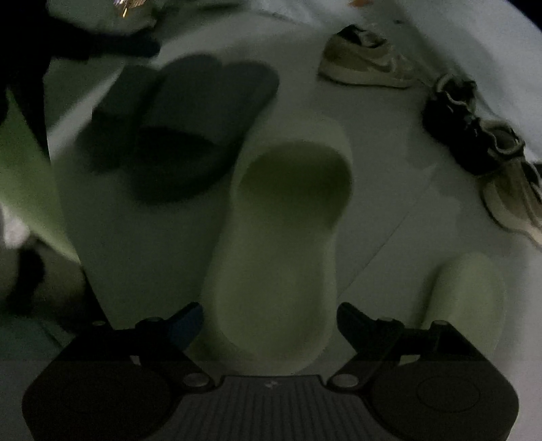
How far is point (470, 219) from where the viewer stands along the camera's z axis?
259mm

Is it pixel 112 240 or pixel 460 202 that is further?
pixel 460 202

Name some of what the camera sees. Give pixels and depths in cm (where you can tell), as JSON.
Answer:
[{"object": "floor", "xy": [390, 209], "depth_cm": 25.2}, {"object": "pale green slipper", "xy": [284, 231]}]

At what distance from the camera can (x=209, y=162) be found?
225mm

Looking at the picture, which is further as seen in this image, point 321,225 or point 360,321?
point 321,225

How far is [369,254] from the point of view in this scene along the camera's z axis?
8.97 inches

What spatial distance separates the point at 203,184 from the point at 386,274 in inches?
7.89

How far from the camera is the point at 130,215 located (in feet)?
0.74

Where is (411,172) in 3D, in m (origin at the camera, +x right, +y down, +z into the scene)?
(0.181, -0.096, 0.280)

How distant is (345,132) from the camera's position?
0.979 feet

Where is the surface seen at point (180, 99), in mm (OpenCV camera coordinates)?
(-93, -149, 213)

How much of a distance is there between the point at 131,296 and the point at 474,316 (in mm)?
352

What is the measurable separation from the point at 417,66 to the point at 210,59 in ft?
1.54

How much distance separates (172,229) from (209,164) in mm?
71

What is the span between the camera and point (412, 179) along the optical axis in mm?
275

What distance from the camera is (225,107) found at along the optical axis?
0.23 metres

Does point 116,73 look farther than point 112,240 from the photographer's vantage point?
Yes

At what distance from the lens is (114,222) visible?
0.730 ft
